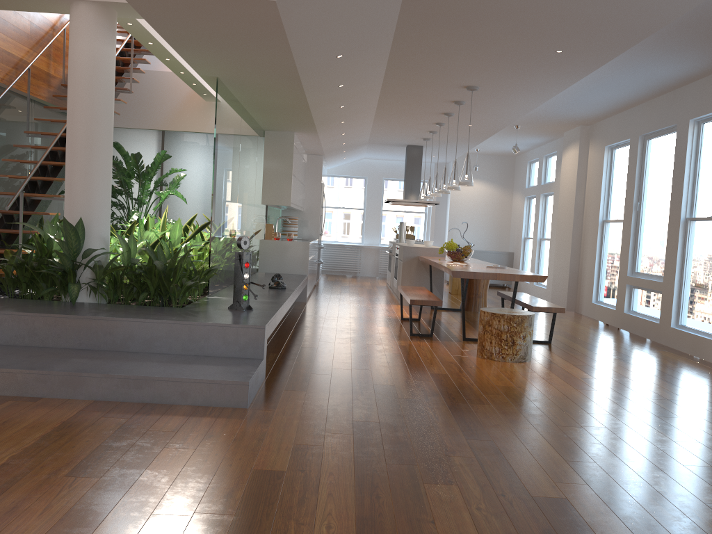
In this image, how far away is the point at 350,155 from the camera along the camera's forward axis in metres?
11.8

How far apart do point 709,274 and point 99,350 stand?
17.7 feet

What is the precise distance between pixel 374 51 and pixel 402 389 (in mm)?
2735

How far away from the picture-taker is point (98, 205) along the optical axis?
4.64 meters

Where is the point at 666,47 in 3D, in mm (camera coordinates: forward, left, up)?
(5191, -2614, 1847)

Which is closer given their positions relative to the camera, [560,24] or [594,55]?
[560,24]

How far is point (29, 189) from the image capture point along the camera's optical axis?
19.5ft

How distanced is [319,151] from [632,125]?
483cm

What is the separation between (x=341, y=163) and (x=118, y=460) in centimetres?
1070

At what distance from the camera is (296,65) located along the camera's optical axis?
4.75 metres

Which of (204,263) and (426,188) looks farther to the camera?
(426,188)

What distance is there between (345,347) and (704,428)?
110 inches

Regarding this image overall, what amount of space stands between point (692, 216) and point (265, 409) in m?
5.02

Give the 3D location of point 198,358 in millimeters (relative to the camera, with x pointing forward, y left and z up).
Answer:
(3945, 1007, -585)

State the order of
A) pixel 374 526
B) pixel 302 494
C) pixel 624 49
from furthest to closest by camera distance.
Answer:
1. pixel 624 49
2. pixel 302 494
3. pixel 374 526

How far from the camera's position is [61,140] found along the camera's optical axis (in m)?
6.54

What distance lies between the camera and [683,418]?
148 inches

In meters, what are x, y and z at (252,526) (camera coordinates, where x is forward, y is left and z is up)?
(2.12, 0.36, -0.89)

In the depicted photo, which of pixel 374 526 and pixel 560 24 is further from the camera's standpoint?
pixel 560 24

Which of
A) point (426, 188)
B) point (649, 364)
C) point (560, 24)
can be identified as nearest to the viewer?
point (560, 24)

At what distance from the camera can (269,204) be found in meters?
8.28

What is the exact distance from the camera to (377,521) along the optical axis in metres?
2.21

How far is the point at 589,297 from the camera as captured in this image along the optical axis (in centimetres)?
856
